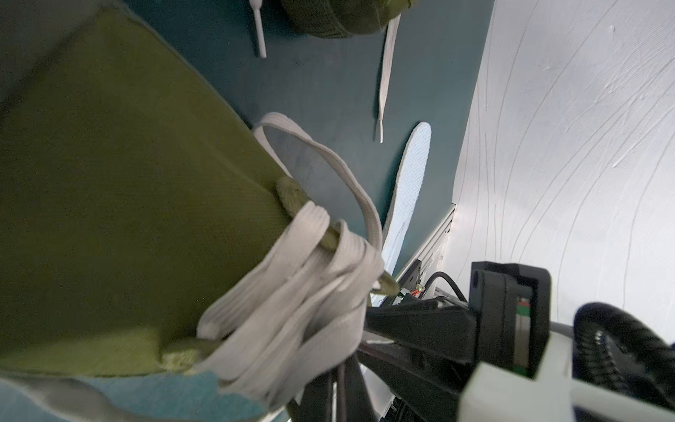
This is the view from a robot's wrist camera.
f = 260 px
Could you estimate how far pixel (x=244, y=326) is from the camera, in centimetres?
roughly 8.5 cm
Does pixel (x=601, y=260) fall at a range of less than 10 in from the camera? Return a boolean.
false
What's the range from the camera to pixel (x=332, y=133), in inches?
roughly 7.8 in
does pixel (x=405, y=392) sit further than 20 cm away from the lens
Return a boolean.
false
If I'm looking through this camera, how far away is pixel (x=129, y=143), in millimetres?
roughly 91 mm
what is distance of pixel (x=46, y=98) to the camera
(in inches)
roughly 3.1 in
